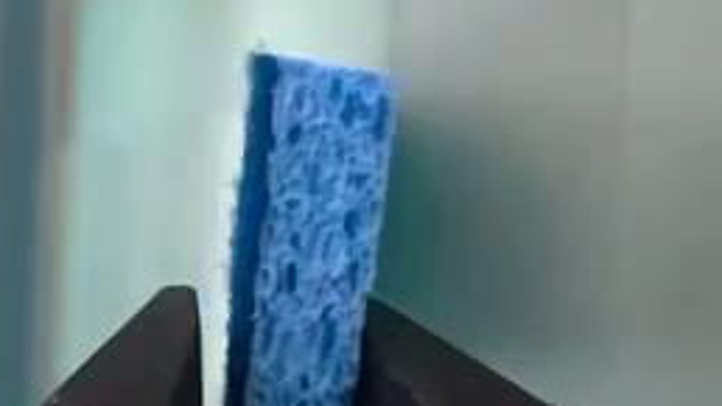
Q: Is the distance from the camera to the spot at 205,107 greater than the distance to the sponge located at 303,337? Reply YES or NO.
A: YES
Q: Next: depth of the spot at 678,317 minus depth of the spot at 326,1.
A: -0.044 meters
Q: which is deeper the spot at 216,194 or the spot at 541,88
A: the spot at 216,194
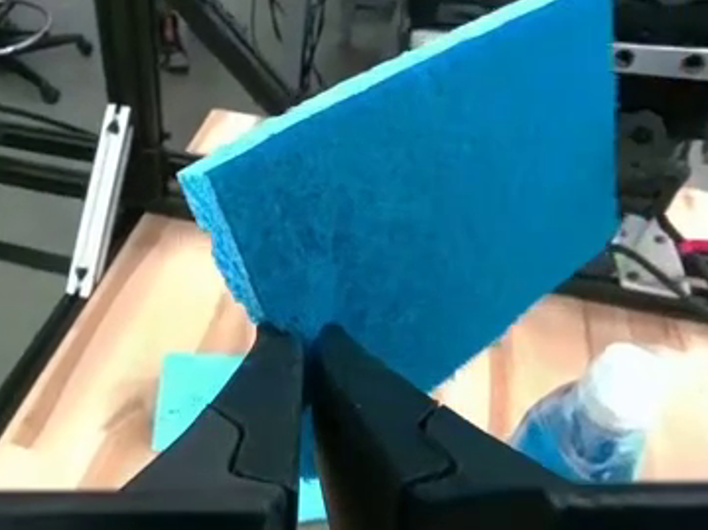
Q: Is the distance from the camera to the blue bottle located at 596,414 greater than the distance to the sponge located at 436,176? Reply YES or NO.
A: YES
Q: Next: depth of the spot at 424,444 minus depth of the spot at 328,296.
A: -0.043 meters
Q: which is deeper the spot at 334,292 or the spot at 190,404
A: the spot at 190,404
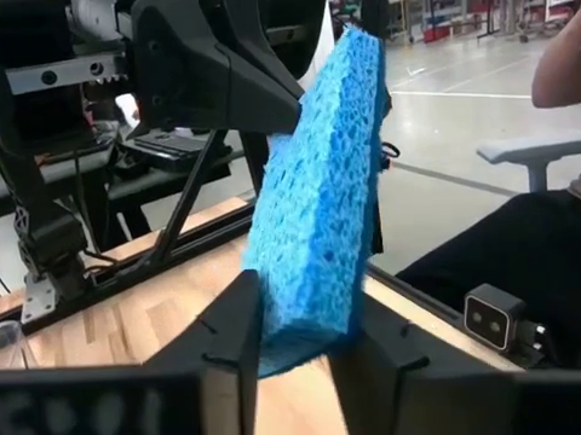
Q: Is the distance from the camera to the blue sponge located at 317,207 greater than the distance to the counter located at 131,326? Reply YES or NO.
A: NO
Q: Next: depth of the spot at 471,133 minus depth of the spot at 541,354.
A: 2.712 meters
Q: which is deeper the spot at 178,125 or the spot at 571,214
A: the spot at 571,214
